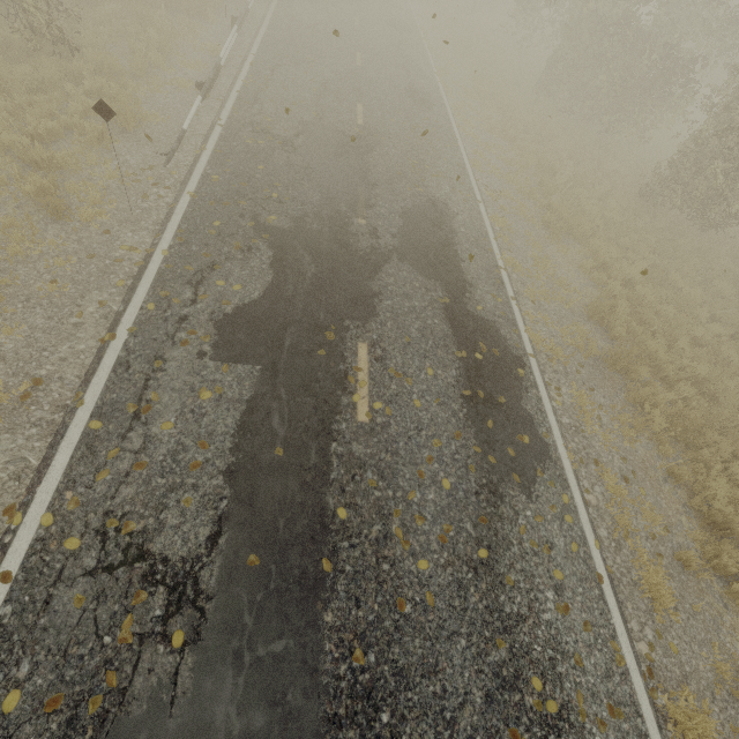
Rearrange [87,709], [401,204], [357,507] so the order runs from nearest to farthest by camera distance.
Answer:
[87,709], [357,507], [401,204]

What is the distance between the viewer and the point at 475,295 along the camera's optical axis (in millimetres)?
8148

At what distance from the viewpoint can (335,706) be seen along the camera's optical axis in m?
3.69

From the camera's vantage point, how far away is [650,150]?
61.2ft

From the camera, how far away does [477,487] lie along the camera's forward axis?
550 centimetres

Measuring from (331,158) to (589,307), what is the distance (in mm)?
7533

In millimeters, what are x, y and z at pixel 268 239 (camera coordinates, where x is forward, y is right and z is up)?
(7305, -1997, 2568)

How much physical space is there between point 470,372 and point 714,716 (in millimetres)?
5583

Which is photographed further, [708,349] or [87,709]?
[708,349]

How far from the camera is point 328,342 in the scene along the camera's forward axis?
6.23m

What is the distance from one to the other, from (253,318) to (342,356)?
5.26ft

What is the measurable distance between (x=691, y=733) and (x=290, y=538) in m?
5.47

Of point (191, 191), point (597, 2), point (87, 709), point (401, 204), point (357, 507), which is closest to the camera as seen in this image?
point (87, 709)

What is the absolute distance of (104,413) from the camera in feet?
15.6

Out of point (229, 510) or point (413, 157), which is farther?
point (413, 157)

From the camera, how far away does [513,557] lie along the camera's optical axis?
5.07 m

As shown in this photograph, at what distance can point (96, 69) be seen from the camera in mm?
9375

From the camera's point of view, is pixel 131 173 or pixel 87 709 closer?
pixel 87 709

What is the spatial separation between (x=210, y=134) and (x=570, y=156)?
46.2 ft

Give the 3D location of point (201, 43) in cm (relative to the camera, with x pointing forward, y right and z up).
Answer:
(1201, -546, 1060)

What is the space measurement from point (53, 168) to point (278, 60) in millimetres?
8898

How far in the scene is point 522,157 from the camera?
14.0 meters

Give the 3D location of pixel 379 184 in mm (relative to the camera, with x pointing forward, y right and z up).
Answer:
(9562, 254, 4796)
